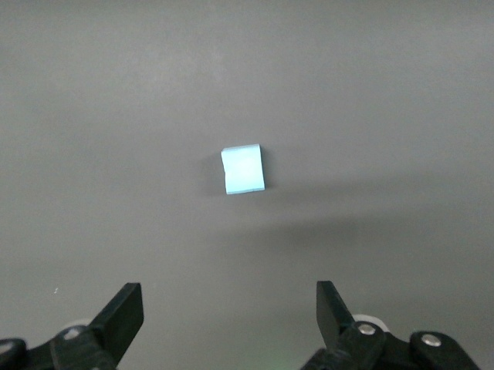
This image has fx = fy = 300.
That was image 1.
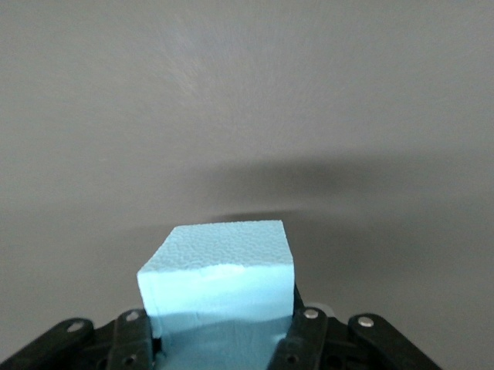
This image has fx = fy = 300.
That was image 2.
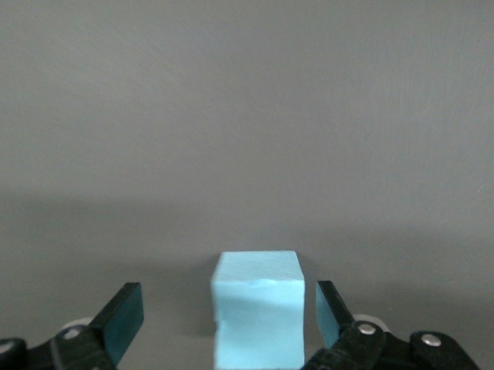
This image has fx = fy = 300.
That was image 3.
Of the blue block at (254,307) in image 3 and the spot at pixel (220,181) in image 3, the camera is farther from the spot at pixel (220,181) in image 3.
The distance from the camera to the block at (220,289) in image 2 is 0.113m.
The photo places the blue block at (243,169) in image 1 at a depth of 0.446m.
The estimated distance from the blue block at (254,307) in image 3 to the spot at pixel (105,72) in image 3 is 0.211m.
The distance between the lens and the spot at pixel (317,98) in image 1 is 0.476m.
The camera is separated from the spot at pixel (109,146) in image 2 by 0.213m.
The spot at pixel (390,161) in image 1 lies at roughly 0.499m from the camera.
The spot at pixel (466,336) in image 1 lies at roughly 0.575m from the camera.
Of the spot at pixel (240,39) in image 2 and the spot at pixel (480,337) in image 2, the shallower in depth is the spot at pixel (240,39) in image 2.
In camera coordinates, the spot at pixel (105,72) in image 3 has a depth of 0.236m.
